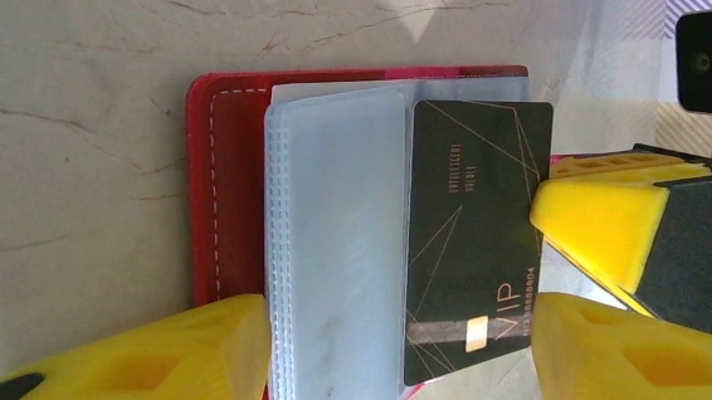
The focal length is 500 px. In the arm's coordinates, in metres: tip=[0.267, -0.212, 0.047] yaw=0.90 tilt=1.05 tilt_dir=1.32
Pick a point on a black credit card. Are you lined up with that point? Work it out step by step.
Black credit card: at (478, 233)
Where the gripper would land if lowered vertically: (322, 298)
Error right in the image ≈ 0.064 m
Error up in the image ≈ -0.002 m
Image right, in the arm's axes = (cos(yaw), sin(yaw)) = (cos(0.90), sin(0.90)) = (0.622, 0.783)
Image up, in the arm's axes = (-sin(yaw), cos(yaw)) = (-0.783, 0.622)
Move = error right · image right + error up · image up = 0.064 · (0.622, 0.783) + (-0.002) · (-0.783, 0.622) = (0.041, 0.049) m
New position = tip + move = (0.267, -0.212) + (0.041, 0.049) = (0.308, -0.163) m
Length of the move = √(0.041² + 0.049²) = 0.064 m
Lined up (within 0.02 m)? 0.064 ≥ 0.02, so no
